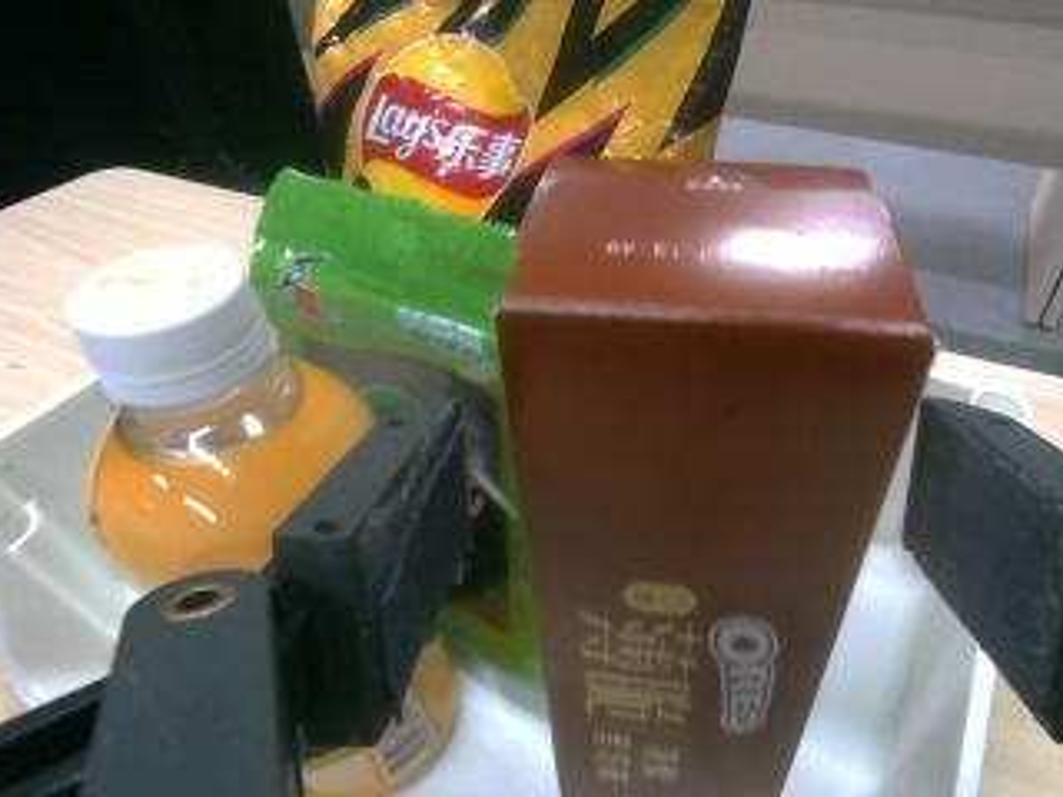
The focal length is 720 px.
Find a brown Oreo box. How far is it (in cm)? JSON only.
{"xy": [715, 333], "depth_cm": 8.6}
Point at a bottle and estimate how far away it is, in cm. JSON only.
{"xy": [240, 423], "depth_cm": 13.9}
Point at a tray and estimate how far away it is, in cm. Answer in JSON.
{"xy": [891, 675], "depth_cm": 24.9}
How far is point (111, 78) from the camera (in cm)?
123.8
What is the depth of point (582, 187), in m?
0.106
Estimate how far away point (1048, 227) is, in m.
1.534
